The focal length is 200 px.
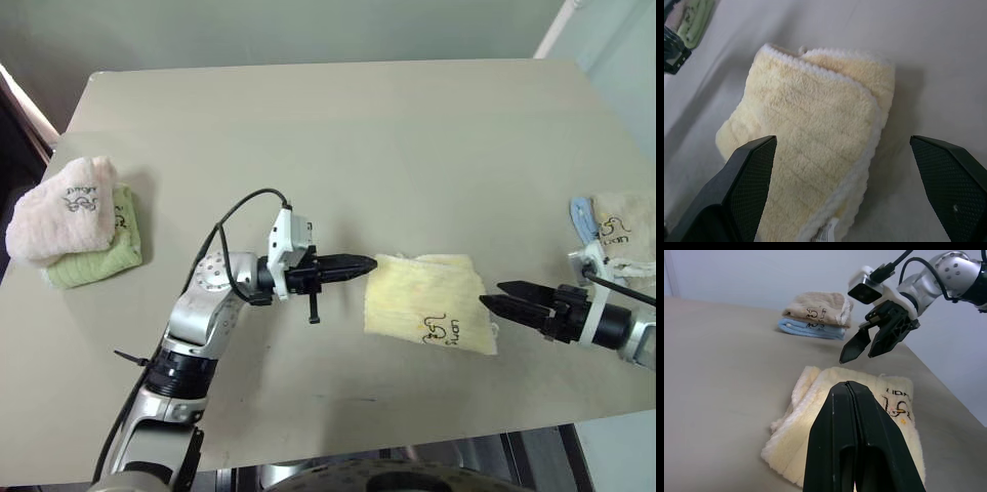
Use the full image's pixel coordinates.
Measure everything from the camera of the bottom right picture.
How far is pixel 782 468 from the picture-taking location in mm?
155

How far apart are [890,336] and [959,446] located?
15.9cm

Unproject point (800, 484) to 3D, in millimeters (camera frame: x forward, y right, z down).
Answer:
(147, -19, 84)

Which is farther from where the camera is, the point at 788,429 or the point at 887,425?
the point at 788,429

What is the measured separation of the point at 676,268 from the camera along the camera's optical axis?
651 mm

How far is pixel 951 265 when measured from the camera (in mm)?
280

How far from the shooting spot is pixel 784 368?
0.307 meters

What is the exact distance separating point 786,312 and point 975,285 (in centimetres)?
33.9

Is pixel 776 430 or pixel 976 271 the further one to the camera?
pixel 976 271

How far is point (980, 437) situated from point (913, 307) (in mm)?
184

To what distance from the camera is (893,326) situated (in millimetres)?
278

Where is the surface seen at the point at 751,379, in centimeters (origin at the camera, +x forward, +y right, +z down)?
(26.8, -10.0, 1.0)

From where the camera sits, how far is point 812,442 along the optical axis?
0.206 ft

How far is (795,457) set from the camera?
0.162m

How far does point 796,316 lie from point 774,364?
16.7 cm

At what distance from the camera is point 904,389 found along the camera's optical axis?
0.251m

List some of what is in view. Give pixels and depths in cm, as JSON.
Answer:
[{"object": "towel", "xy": [801, 422], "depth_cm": 18.1}]

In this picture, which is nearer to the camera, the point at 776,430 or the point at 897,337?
the point at 776,430
